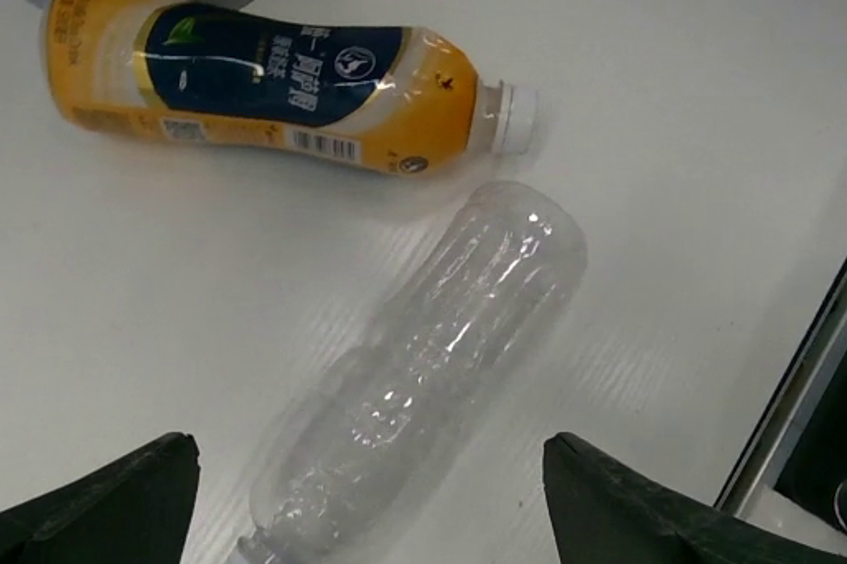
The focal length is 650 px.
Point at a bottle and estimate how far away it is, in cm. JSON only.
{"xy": [396, 401], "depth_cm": 30.6}
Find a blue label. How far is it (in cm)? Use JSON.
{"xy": [216, 61], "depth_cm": 27.0}
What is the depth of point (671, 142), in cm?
33.4
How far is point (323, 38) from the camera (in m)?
0.273
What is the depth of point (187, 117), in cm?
28.3
